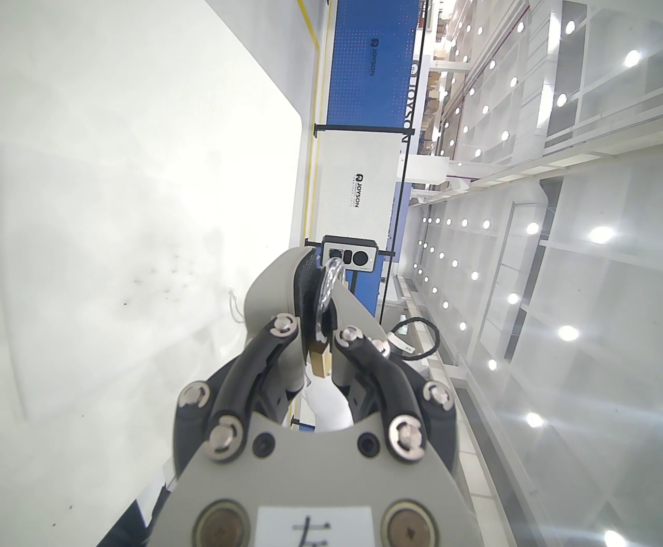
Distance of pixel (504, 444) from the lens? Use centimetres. 415.3
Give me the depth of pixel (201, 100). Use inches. 11.0
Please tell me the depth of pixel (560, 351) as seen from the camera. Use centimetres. 350.7
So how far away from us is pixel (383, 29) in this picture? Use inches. 95.4
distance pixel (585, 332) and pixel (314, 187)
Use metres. 4.204
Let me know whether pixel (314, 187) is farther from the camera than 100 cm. Yes.
